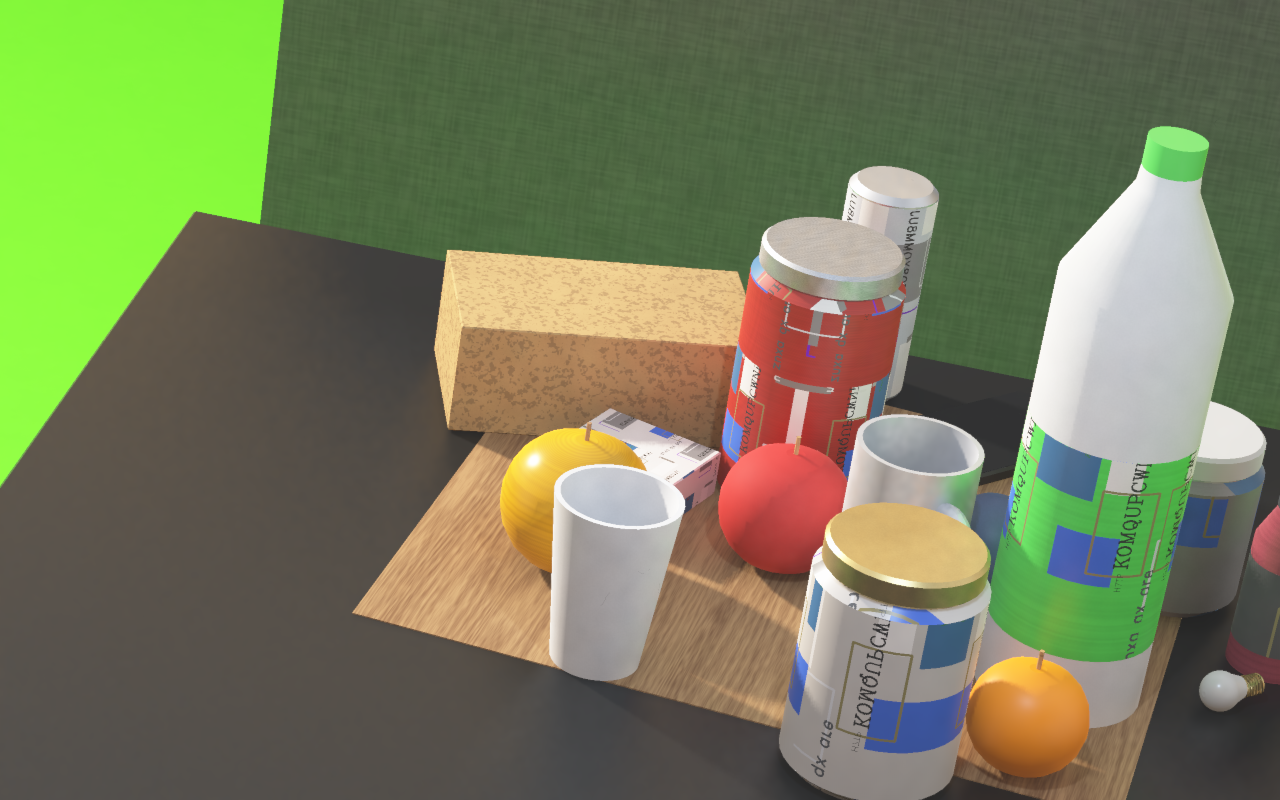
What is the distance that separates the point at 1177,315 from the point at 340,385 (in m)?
0.544

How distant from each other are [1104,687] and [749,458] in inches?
9.12

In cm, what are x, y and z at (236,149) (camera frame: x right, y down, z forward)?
(-44.1, -27.4, 411.4)

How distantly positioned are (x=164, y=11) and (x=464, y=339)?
95.48 inches

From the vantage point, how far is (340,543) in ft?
6.538

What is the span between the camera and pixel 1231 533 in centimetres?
202.8

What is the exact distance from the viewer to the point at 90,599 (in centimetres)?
190.6

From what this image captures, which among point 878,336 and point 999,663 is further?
point 878,336

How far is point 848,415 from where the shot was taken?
2050 mm

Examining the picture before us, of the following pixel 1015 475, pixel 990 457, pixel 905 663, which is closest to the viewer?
pixel 905 663

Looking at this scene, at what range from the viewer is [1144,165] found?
6.008ft

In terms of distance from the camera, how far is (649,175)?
2544 millimetres

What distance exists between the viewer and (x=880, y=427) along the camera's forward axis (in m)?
1.968

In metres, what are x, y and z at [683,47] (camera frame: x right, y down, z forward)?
(0.029, -0.234, 2.501)

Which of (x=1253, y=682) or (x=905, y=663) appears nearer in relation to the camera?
(x=905, y=663)

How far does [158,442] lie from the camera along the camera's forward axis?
206.3cm

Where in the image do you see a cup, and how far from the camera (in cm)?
(608, 566), 186.6 cm

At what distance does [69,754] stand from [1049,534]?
0.498 meters
